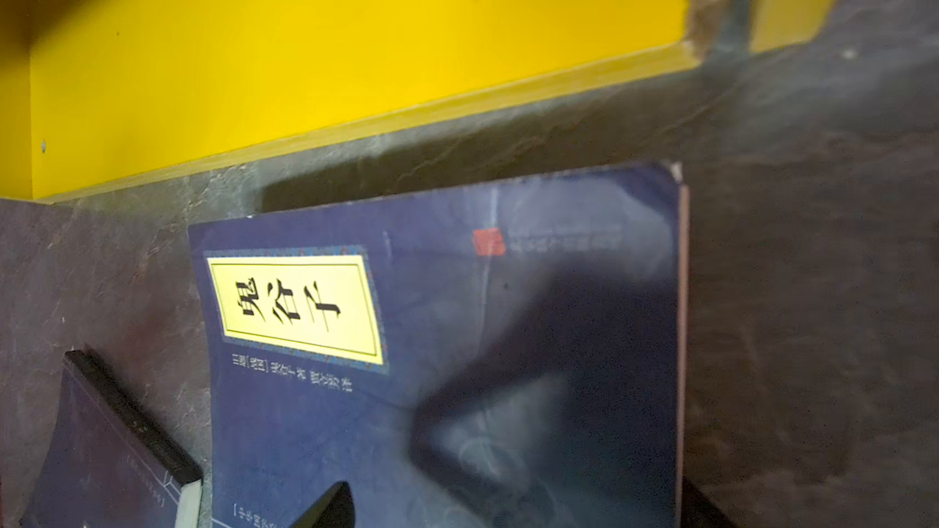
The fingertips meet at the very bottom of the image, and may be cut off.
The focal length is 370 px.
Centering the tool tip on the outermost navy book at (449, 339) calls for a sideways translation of 13 millimetres left.
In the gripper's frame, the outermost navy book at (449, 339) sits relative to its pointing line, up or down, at 35 millimetres up.
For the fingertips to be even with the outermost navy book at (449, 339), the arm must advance 18 millimetres.
